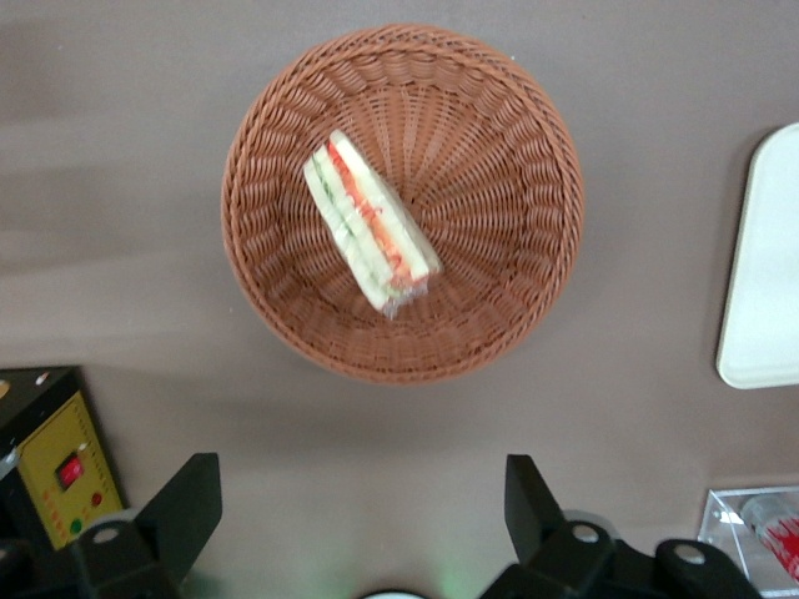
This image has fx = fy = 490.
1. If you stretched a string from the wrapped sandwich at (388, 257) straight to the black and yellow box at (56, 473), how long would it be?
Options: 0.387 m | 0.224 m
0.387 m
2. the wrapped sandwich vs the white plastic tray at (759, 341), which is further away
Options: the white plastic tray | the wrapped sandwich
the white plastic tray
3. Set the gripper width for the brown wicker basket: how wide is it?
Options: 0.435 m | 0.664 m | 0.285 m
0.285 m
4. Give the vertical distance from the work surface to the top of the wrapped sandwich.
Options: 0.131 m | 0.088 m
0.131 m
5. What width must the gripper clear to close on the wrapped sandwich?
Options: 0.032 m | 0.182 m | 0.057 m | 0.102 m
0.057 m
